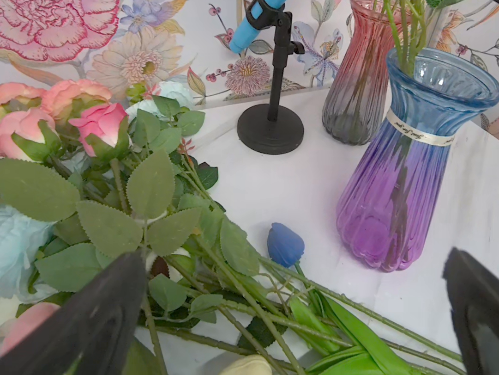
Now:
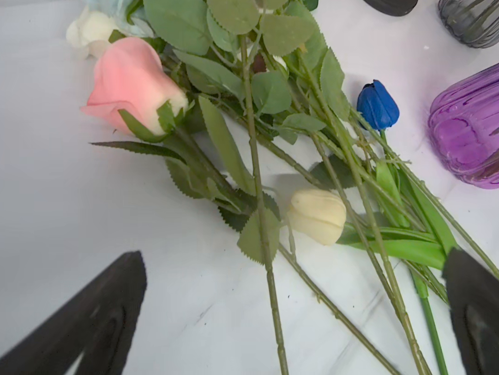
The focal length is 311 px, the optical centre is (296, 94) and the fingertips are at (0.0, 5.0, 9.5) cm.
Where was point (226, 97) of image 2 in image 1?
[134, 313]
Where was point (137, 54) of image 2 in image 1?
[38, 318]
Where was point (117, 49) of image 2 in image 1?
[20, 323]
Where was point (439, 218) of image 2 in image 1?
[361, 324]
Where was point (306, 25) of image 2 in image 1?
[195, 211]
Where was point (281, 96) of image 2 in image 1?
[176, 291]
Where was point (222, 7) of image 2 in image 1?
[108, 242]
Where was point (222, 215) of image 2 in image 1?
out of view
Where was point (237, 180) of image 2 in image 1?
out of view
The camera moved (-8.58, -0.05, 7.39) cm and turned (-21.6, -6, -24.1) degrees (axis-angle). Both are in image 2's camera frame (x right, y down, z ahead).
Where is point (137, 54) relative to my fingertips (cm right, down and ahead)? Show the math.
Same point in image 1: (38, 318)
Lens distortion: small
With the camera's turn undone = (38, 318) rotated by (21.6, 6, 24.1) degrees = (79, 75)
Parallax in x = 79 - 137 = -58 px
Pixels from centre = 79 - 296 = -217 px
Depth = (focal length · move right - pixels from centre · move ahead) / parallax = (311 · (-8.58) - (-217) · 7.39) / (-58) = (-2668.38 - (-1603.63)) / (-58) = -1064.75 / (-58) = 18.4 cm
Right of the camera ≈ -9.4 cm
Down from the camera ≈ -2.2 cm
Offset = (right, down, depth) - fingertips = (-9.4, -2.2, 18.4) - (0.0, 5.0, 9.5) = (-9.4, -7.2, 8.9) cm
Between the fingers? no
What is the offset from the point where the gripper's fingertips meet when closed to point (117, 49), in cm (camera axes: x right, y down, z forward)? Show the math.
Same point in image 1: (20, 323)
Lens distortion: small
With the camera's turn undone = (20, 323) rotated by (21.6, 6, 24.1) degrees = (65, 73)
Parallax in x = 65 - 117 = -52 px
Pixels from centre = 65 - 296 = -231 px
Depth = (focal length · move right - pixels from centre · move ahead) / parallax = (311 · (-8.58) - (-231) · 7.39) / (-52) = (-2668.38 - (-1707.09)) / (-52) = -961.29 / (-52) = 18.5 cm
Right of the camera ≈ -10.6 cm
Down from the camera ≈ -2.5 cm
Offset = (right, down, depth) - fingertips = (-10.6, -2.5, 18.5) - (0.0, 5.0, 9.5) = (-10.6, -7.5, 9.0) cm
Between the fingers? no
